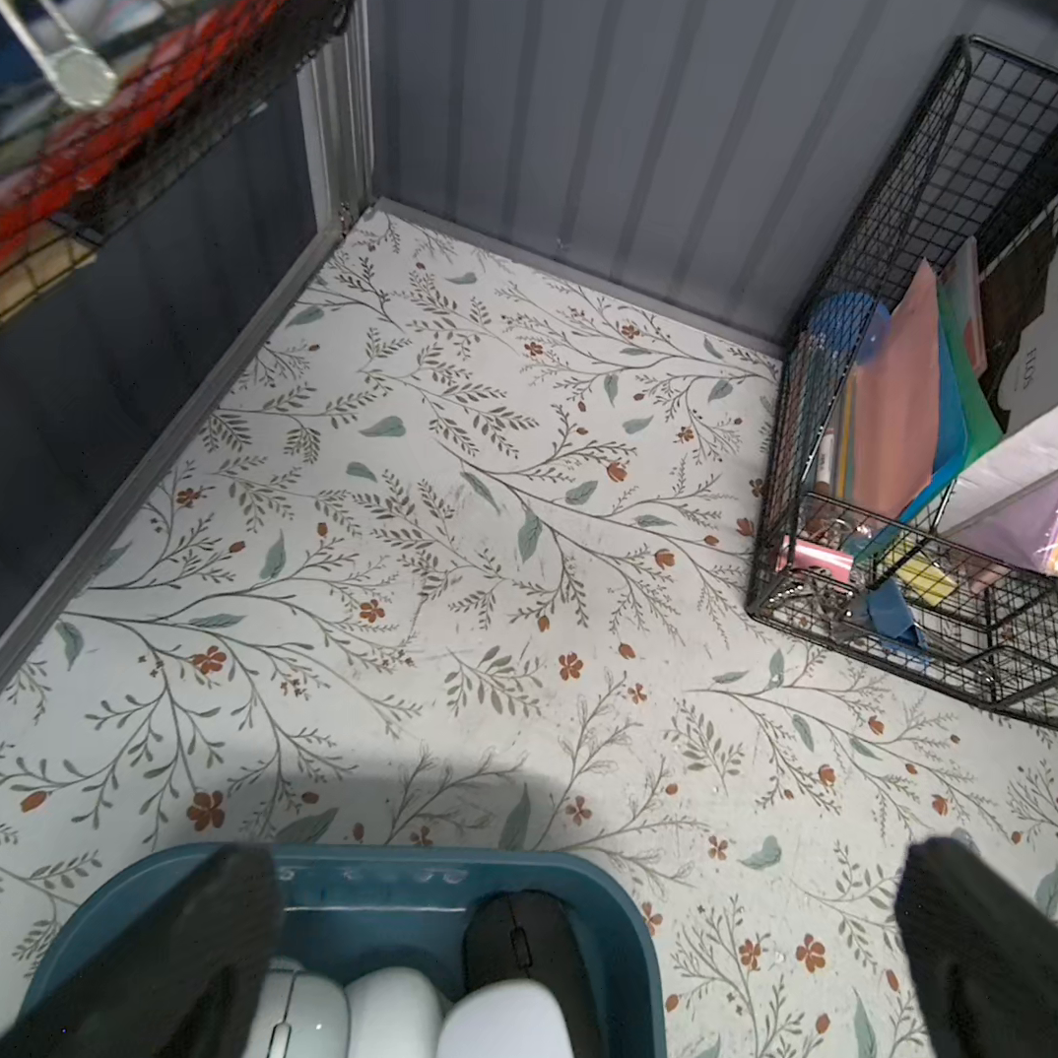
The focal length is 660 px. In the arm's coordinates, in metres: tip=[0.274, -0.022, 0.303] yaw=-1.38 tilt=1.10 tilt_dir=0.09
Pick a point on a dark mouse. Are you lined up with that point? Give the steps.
Dark mouse: pixel (519, 931)
Going straight down, the gripper lands at: (461, 964)
Error right in the picture ≈ 0.025 m
Error up in the picture ≈ 0.013 m
Picture right, in the arm's axes = (cos(yaw), sin(yaw)) = (cos(-1.38), sin(-1.38)) = (0.190, -0.982)
Picture up, in the arm's axes = (-sin(yaw), cos(yaw)) = (0.982, 0.190)
Move = error right * picture right + error up * picture up = 0.025 * (0.190, -0.982) + 0.013 * (0.982, 0.190) = (0.018, -0.022) m
Goal = tip + move = (0.274, -0.022) + (0.018, -0.022) = (0.292, -0.044) m
Length of the move = sqrt(0.018^2 + (-0.022)^2) = 0.028 m
Lined up (within 0.02 m)? 0.028 >= 0.02, so no
